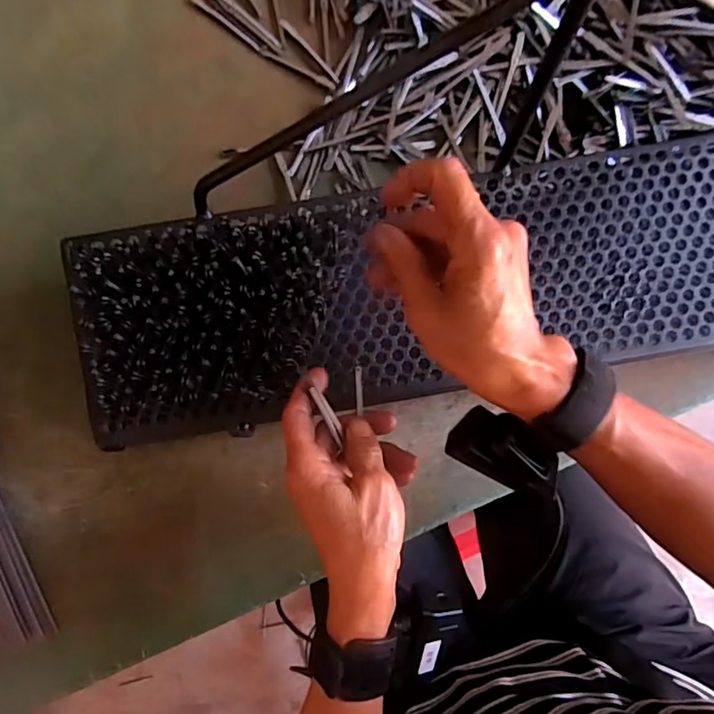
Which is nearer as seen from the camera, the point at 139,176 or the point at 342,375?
the point at 342,375

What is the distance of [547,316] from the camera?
377mm

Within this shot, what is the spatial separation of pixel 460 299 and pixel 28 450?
367 mm

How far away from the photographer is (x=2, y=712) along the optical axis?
381 mm

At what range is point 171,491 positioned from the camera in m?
0.420

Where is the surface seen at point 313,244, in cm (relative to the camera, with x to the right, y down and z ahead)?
(-2.8, -7.0, 37.6)

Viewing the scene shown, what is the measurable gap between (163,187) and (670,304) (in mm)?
396

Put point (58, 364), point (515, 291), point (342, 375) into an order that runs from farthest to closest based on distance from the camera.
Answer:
point (58, 364), point (342, 375), point (515, 291)

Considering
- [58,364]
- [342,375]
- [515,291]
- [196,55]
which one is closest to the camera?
[515,291]

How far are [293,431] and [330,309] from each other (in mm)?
100

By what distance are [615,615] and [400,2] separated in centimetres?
51.7

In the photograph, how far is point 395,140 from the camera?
1.508 feet

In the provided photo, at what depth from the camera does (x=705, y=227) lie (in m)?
0.379

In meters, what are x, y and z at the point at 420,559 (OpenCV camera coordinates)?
(0.059, 0.190, 0.466)

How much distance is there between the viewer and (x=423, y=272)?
11.43 inches

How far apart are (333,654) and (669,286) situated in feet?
1.073

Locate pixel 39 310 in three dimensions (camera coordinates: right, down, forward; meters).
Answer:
(-0.253, -0.031, 0.450)

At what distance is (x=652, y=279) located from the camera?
0.378 meters

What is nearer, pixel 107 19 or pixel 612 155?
pixel 612 155

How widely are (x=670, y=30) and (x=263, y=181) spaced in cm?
31.7

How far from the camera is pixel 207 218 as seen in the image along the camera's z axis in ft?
1.284

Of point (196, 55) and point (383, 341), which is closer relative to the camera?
point (383, 341)

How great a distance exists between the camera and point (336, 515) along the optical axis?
0.280 metres
